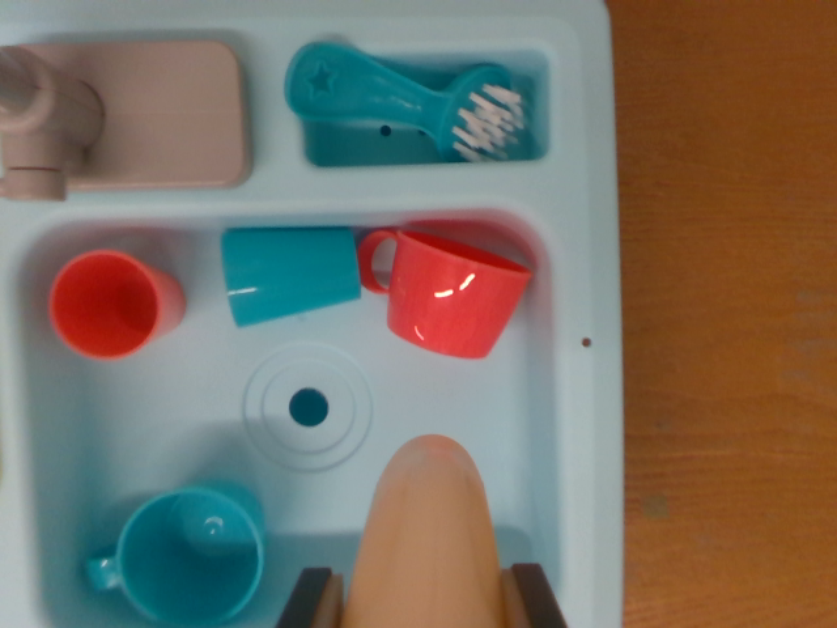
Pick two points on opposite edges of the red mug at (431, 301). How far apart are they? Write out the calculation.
Real size ≈ 4.4 cm
Opposite edges: (417, 344), (451, 241)
Apparent size = √((451 - 417)² + (344 - 241)²) = 108 px
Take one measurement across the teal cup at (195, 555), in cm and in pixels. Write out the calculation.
Real size ≈ 6.3 cm
Opposite edges: (106, 555), (263, 555)
Apparent size = 263 - 106 = 157 px
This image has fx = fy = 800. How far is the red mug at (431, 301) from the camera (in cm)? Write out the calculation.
Distance from the camera = focal length · real size / apparent size = 800 · 4.4 / 108 = 32.6 cm
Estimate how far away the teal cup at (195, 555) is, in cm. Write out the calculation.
Distance from the camera = focal length · real size / apparent size = 800 · 6.3 / 157 = 32.1 cm
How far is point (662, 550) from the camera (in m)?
0.414
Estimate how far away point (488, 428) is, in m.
0.367
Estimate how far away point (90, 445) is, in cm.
34.5
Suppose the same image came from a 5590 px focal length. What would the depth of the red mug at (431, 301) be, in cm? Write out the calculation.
Distance from the camera = focal length · real size / apparent size = 5590 · 4.4 / 108 = 227.7 cm
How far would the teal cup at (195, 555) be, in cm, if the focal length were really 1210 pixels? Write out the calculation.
Distance from the camera = focal length · real size / apparent size = 1210 · 6.3 / 157 = 48.6 cm
